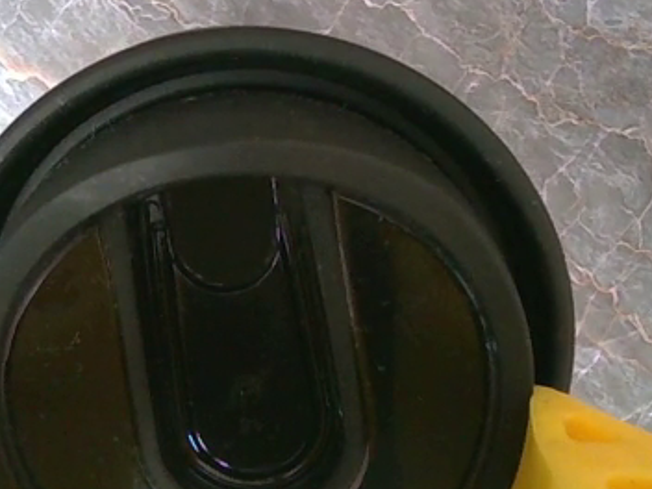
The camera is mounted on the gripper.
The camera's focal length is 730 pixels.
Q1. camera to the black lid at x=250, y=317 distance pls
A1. 9.9 centimetres

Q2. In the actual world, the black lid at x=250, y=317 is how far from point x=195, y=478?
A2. 2.3 centimetres

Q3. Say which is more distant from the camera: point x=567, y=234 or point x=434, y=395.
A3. point x=567, y=234

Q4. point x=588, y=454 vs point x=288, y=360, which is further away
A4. point x=288, y=360

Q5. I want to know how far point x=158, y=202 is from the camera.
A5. 9.0 centimetres

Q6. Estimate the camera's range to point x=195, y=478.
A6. 9.9 centimetres

